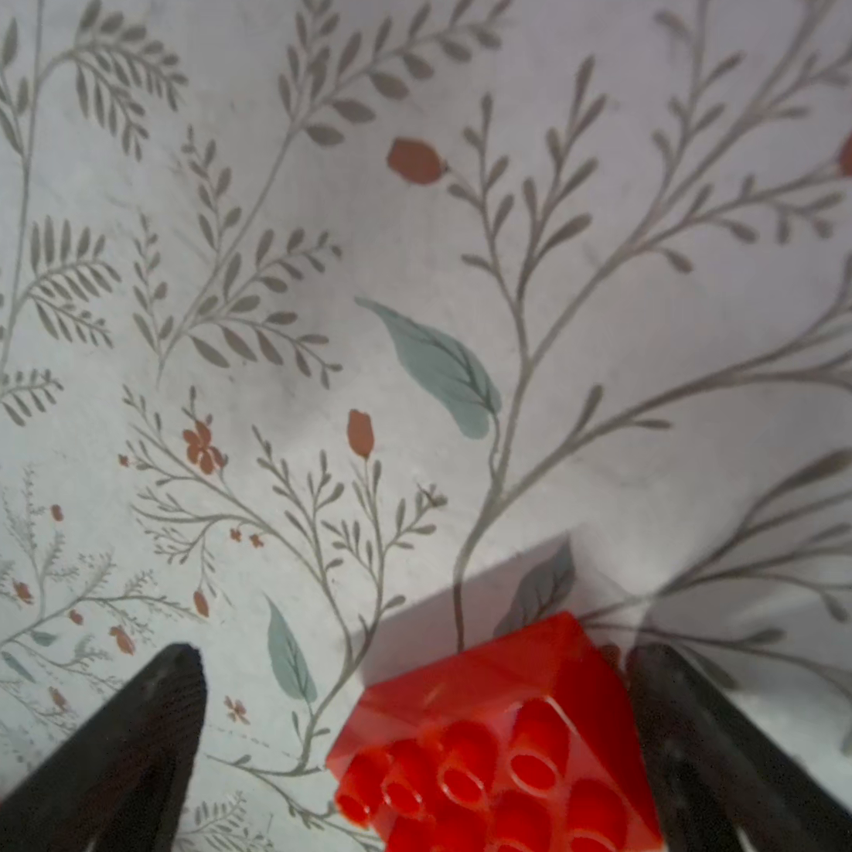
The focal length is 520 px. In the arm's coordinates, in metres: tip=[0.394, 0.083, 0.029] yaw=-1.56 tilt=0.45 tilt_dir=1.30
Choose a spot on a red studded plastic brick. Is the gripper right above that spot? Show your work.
Red studded plastic brick: pixel (487, 750)
Where the gripper would land: (457, 604)
Offset right in the image ≈ 0.013 m
Offset up in the image ≈ -0.010 m
Image right, in the arm's axes = (cos(yaw), sin(yaw)) = (cos(-1.56), sin(-1.56)) = (0.011, -1.000)
Image up, in the arm's axes = (-sin(yaw), cos(yaw)) = (1.000, 0.011)
Move = offset right × image right + offset up × image up = 0.013 × (0.011, -1.000) + (-0.010) × (1.000, 0.011) = (-0.010, -0.013) m
Target = tip + move = (0.394, 0.083) + (-0.010, -0.013) = (0.384, 0.070) m
Length of the move = √((-0.010)² + (-0.013)²) = 0.016 m
Lined up (within 0.02 m)? 0.016 < 0.02, so yes
